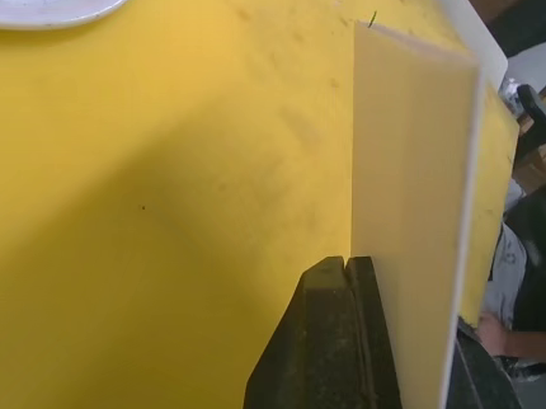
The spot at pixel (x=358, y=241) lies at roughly 10.6 centimetres from the camera.
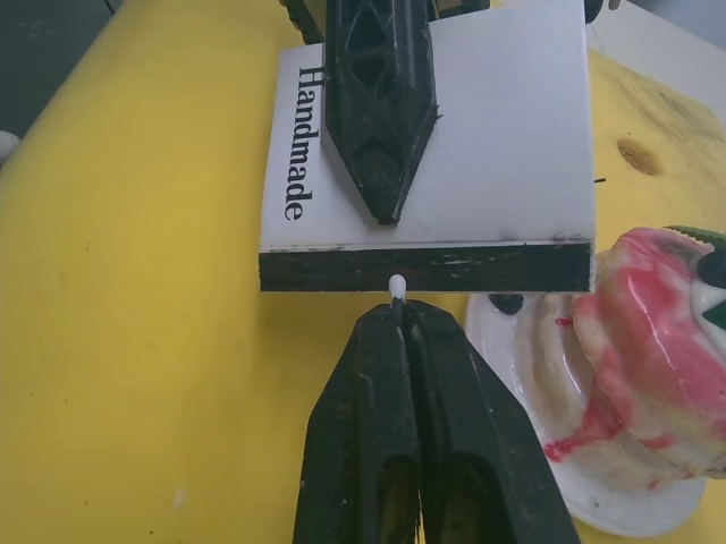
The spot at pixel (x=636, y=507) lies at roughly 15.8 centimetres from the camera.
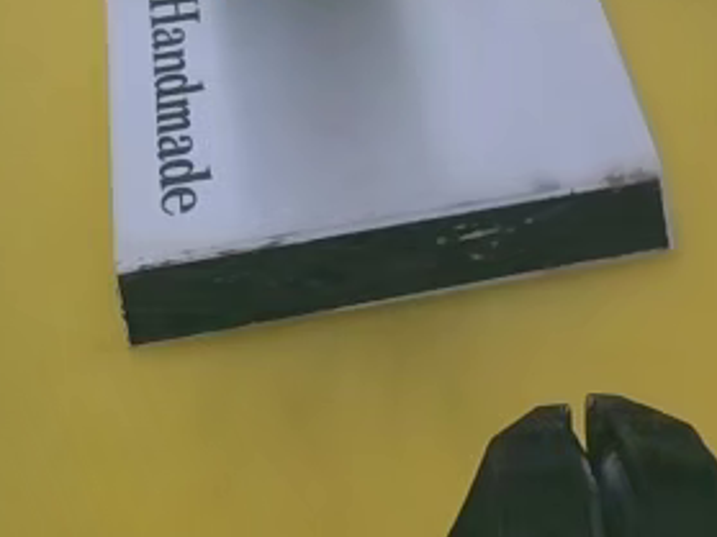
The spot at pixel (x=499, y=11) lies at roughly 17.9 centimetres from the camera.
